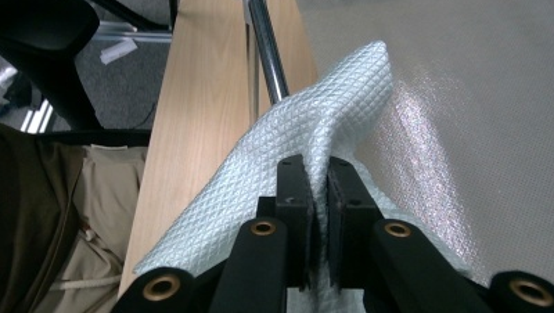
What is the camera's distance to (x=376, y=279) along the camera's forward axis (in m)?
0.07

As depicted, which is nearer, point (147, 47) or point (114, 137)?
point (114, 137)

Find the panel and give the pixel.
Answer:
[475,96]

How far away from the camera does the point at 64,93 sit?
47.5cm

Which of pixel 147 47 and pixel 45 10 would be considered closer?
pixel 45 10

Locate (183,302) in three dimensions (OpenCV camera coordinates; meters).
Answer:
(-0.016, 0.025, 0.052)

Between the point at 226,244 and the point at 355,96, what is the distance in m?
0.08

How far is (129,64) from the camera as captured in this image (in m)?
1.17

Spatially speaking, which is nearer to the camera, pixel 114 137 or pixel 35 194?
pixel 35 194

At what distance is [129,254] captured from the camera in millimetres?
293

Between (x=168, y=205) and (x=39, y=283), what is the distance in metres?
0.18

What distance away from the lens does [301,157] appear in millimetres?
108

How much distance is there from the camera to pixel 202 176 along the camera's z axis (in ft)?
1.08

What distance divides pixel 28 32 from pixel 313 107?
40.0cm

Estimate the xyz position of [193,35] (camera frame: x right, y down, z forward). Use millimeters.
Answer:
(-114, -166, 413)

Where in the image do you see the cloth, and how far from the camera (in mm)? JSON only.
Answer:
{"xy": [322, 123], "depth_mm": 109}

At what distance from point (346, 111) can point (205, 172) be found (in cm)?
23.9

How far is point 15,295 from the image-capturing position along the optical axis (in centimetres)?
31.7

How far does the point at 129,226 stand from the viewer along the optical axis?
38.9cm
